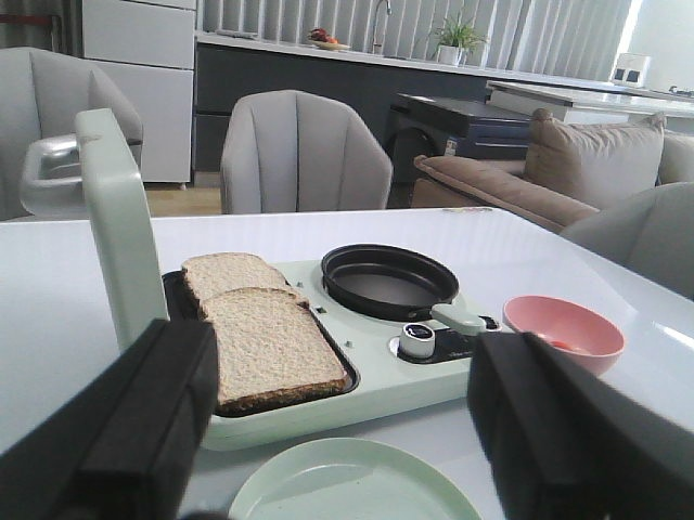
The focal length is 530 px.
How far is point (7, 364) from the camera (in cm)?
50.8
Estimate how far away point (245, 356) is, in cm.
44.4
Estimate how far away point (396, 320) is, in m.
0.56
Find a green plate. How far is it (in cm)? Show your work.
Location: (347, 488)
Edge pixels: (247, 478), (449, 478)
Apparent size = 449 − 247 = 202 px
Actual size ≈ 15.6 cm
Distance from the camera = focal length × actual size ÷ apparent size = 530 × 15.6 ÷ 202 = 40.9 cm
